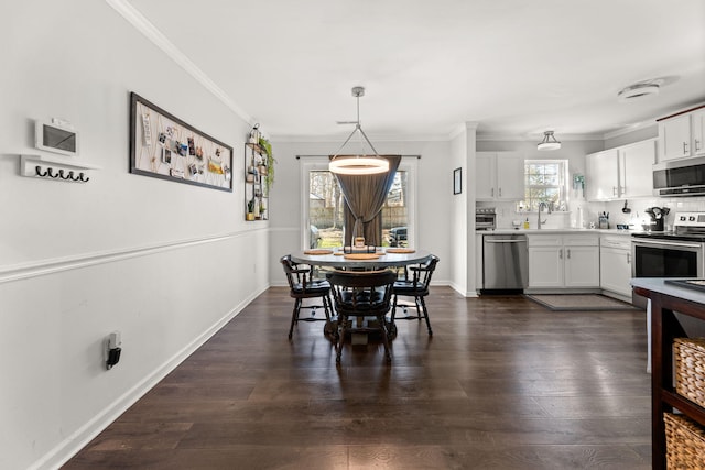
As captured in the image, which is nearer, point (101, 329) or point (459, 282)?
point (101, 329)

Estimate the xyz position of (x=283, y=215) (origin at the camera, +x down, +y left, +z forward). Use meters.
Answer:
(-0.33, 1.15, 5.84)

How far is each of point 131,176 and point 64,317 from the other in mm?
932

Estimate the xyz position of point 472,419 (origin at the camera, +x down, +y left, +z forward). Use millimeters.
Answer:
(1059, -684, 2004)

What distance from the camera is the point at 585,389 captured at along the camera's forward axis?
2.35 metres

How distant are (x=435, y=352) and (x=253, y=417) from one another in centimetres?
161

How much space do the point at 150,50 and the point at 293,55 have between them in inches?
40.9

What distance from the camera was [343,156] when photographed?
18.5 ft

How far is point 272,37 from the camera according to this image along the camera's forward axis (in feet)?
8.52

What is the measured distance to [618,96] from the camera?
3.84m

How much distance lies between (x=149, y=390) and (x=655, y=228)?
5911 mm

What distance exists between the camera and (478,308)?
443 cm

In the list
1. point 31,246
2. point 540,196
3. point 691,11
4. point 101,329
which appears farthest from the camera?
point 540,196

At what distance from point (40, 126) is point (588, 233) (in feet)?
19.7

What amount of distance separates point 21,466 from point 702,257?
5443mm

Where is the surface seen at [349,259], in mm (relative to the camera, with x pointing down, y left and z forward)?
(217, 25, 3131)

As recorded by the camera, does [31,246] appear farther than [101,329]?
No

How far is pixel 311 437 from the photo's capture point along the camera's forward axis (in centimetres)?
185

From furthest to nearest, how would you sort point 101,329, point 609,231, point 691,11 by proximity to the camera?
point 609,231 > point 691,11 > point 101,329

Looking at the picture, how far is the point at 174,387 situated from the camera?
2398 millimetres

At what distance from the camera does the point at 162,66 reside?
2605mm

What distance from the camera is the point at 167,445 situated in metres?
1.79

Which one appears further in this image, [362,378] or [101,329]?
[362,378]
